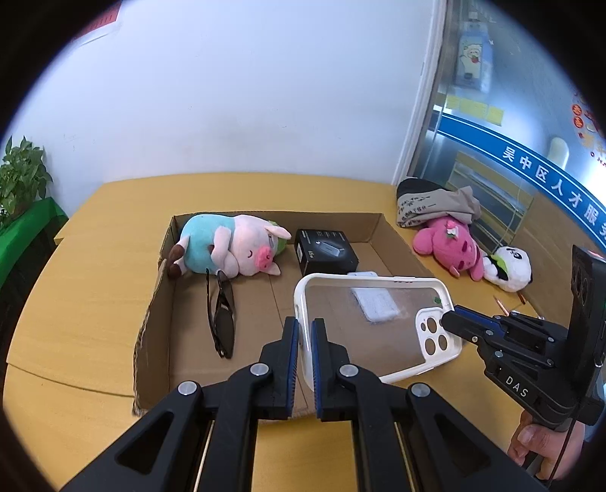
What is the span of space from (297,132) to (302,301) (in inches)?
32.78

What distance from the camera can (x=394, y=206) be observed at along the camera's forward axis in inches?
32.26

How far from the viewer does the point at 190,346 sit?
0.28 m

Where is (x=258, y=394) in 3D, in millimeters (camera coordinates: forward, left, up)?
(70, 16, -45)

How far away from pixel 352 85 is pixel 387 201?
491 mm

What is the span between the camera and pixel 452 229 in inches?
19.70

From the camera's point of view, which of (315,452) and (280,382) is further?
(315,452)

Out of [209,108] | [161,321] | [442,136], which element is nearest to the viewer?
[161,321]

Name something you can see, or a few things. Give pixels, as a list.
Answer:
- cartoon sheep sticker (472, 61)
- glass partition (477, 188)

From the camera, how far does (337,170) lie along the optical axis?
0.94 meters

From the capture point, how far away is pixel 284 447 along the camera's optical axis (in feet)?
0.68

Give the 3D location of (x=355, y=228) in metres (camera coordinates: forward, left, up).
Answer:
(0.513, -0.113, 0.077)

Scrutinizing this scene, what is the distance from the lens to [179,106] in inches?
23.30

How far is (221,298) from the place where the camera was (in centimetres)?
31.8

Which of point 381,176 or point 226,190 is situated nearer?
point 226,190

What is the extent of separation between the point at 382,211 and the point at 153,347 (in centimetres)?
75.1

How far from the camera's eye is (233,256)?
0.36 m

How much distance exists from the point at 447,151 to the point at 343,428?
1109 millimetres
